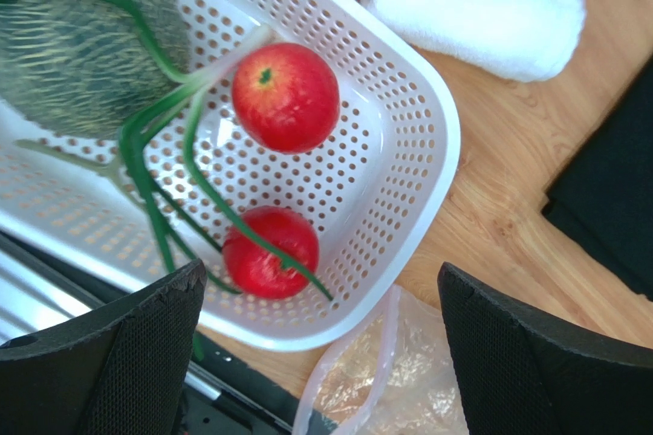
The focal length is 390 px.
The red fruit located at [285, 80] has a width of 7.5 cm.
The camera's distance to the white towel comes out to 31.2 cm.
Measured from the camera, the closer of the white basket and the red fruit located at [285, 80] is the red fruit.
